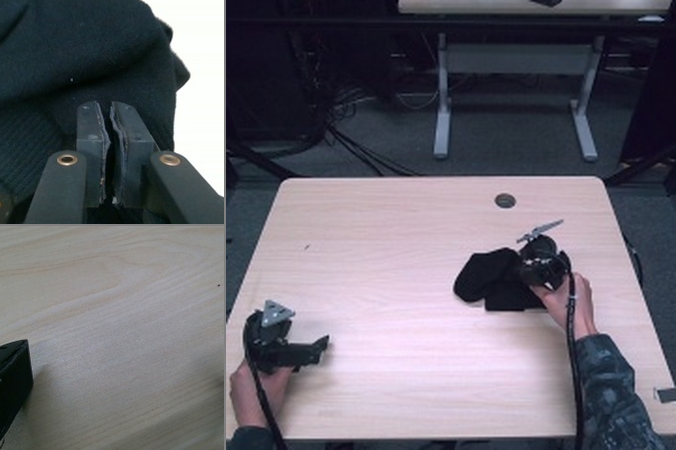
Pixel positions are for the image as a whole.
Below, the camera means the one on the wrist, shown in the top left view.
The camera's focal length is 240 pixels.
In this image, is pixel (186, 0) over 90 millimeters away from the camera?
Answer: Yep.
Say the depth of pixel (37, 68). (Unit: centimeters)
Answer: Approx. 10.8 centimeters.
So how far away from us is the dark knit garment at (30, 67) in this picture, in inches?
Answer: Approx. 4.3 inches.
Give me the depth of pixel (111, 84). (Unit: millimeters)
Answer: Approx. 123 millimeters.
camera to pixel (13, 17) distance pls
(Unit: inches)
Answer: Approx. 4.9 inches.
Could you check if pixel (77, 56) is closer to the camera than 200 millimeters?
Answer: Yep.
